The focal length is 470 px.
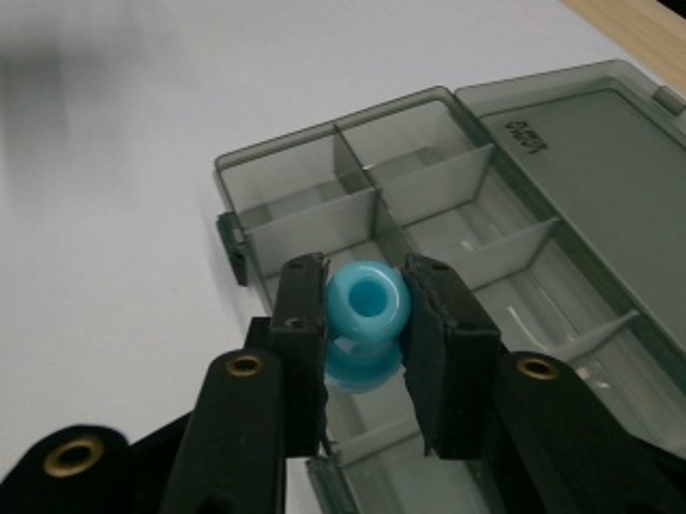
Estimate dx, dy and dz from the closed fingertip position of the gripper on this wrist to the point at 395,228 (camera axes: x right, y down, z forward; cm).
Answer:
(2.1, -2.0, 10.0)

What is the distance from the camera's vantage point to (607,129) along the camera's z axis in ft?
0.92

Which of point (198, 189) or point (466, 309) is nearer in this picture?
point (466, 309)

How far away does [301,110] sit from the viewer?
307 mm

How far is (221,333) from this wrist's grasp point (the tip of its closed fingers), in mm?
131

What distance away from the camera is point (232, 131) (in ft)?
0.98

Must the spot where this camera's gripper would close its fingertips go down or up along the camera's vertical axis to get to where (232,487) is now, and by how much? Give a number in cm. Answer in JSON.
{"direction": "down", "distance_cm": 1.7}

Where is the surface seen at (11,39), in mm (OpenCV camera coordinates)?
(-267, -175, 357)

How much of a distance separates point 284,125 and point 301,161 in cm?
6.3

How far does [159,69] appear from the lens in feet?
1.09

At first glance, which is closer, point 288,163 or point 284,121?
point 288,163

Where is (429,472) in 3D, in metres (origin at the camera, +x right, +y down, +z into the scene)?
(0.035, 0.087, 0.190)

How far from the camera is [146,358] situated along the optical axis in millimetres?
218

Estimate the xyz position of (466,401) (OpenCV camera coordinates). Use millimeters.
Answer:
(18, 21, 70)

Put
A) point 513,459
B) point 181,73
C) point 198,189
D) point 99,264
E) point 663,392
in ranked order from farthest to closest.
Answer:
point 181,73, point 198,189, point 99,264, point 663,392, point 513,459

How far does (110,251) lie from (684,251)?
0.30 metres

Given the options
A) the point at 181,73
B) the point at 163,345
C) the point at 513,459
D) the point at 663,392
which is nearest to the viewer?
the point at 513,459

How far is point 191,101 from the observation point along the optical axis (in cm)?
31.4

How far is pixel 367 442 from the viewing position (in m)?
0.17

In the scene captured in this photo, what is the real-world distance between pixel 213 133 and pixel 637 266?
0.823 feet

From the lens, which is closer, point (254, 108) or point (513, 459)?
point (513, 459)

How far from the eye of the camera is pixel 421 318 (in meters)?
0.08

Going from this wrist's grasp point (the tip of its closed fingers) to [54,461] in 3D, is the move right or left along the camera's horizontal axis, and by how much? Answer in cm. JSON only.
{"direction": "left", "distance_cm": 3.5}

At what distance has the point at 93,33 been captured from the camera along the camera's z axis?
0.36 metres

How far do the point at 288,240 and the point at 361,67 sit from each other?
0.561 feet

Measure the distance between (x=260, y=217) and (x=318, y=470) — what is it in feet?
0.46

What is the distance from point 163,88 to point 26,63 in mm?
121
